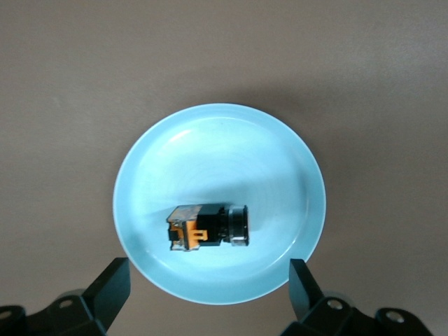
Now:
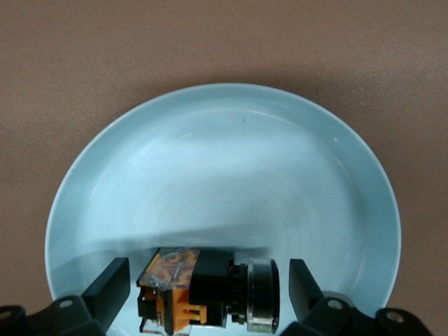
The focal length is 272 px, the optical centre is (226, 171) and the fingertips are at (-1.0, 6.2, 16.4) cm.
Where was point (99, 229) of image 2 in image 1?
[142, 197]
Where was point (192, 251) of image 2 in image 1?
[198, 206]
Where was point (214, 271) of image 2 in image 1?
[210, 212]
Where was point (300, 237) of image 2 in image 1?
[266, 194]
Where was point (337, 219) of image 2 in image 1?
[288, 182]
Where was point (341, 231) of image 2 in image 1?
[291, 189]
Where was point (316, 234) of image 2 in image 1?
[276, 191]
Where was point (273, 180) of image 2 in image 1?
[245, 159]
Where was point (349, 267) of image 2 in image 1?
[299, 212]
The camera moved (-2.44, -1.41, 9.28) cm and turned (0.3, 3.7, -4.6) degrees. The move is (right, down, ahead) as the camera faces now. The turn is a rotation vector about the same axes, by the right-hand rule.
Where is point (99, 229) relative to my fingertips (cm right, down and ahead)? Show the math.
Match in image 1: (142, 197)
Lens distortion: small
Without the rotation = (142, 197) rotated by (-0.3, -3.7, 4.6) degrees = (120, 191)
Parallax in y = 191 - 229 = -38 px
Pixels from centre = 191 - 171 = 20 px
Depth = (focal length × move down - pixels from centre × move ahead) / parallax = (272 × (-1.41) - 20 × 9.28) / (-38) = (-383.52 - 185.6) / (-38) = -569.12 / (-38) = 15.0 cm
Right of the camera = (x - centre x) × depth / focal length = (99 - 226) × 15.0 / 272 = -7.0 cm
Down from the camera = (y - centre y) × depth / focal length = (229 - 171) × 15.0 / 272 = 3.2 cm
Offset = (right, down, depth) - fingertips = (-7.0, 3.2, 15.0) - (-1.0, 6.2, 16.4) = (-6.0, -3.0, -1.4) cm
Between the fingers? no
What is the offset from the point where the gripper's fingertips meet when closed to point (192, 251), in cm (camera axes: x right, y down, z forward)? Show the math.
Match in image 1: (198, 206)
Lens distortion: small
Without the rotation = (198, 206) rotated by (-0.3, -3.7, 4.6) degrees = (177, 205)
Parallax in y = 205 - 251 = -46 px
Pixels from centre = 205 - 171 = 34 px
Depth = (focal length × move down - pixels from centre × move ahead) / parallax = (272 × (-1.41) - 34 × 9.28) / (-46) = (-383.52 - 315.52) / (-46) = -699.04 / (-46) = 15.2 cm
Right of the camera = (x - centre x) × depth / focal length = (192 - 226) × 15.2 / 272 = -1.9 cm
Down from the camera = (y - centre y) × depth / focal length = (251 - 171) × 15.2 / 272 = 4.5 cm
Offset = (right, down, depth) - fingertips = (-1.9, 4.5, 15.2) - (-1.0, 6.2, 16.4) = (-0.9, -1.7, -1.2) cm
Between the fingers? no
